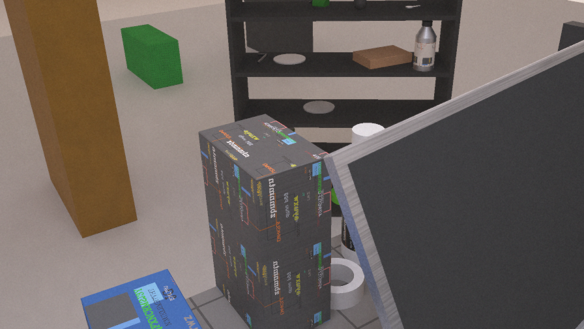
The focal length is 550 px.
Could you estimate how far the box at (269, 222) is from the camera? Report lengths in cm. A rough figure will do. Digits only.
40
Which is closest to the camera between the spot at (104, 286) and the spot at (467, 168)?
spot at (467, 168)
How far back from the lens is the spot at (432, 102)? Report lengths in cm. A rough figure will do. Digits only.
186
